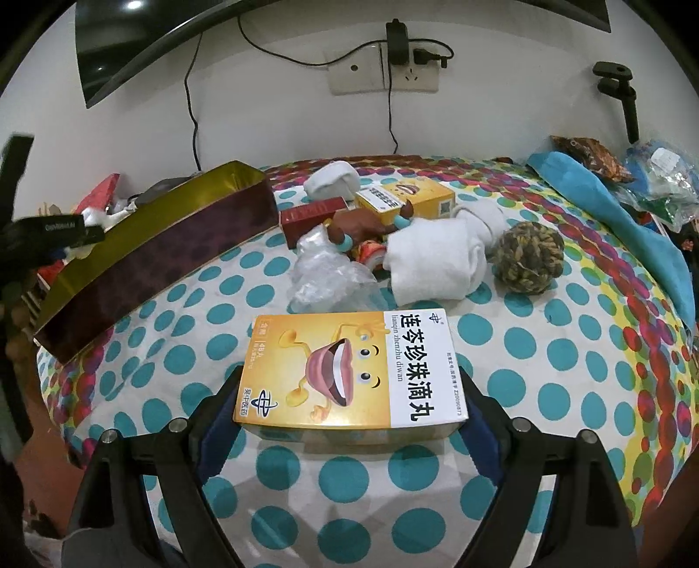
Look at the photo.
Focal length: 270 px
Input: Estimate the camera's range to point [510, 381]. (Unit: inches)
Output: Roughly 5.2 inches from the viewpoint.
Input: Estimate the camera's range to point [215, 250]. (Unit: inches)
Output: Roughly 9.9 inches from the viewpoint.
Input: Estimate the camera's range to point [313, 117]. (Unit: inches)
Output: Roughly 15.1 inches from the viewpoint.
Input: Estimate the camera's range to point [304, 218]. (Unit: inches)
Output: Roughly 9.0 inches from the viewpoint.
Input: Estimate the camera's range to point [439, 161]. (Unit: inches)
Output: Roughly 14.7 inches from the viewpoint.
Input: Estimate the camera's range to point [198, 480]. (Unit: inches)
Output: Roughly 2.0 inches from the viewpoint.
